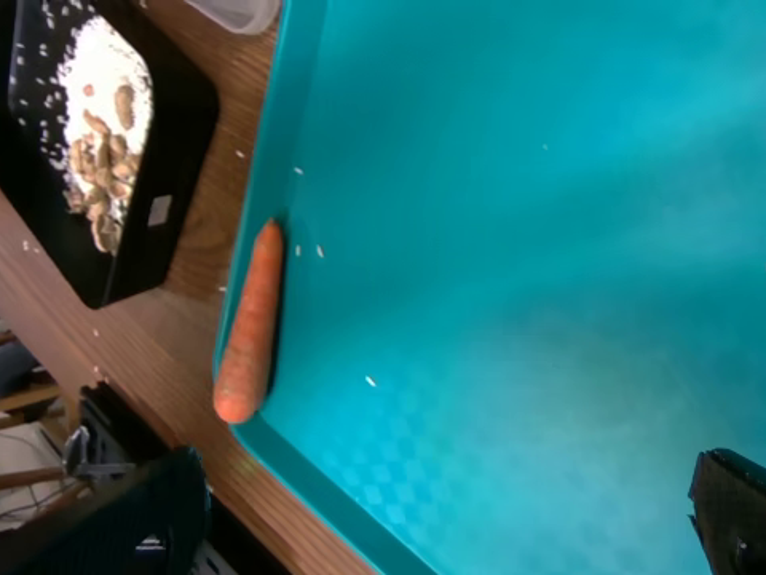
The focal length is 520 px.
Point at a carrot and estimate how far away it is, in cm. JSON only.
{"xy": [240, 385], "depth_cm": 30.7}
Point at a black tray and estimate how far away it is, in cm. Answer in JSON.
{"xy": [112, 277], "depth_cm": 33.3}
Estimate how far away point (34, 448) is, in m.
1.772
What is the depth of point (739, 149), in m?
0.177
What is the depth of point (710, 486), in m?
0.090
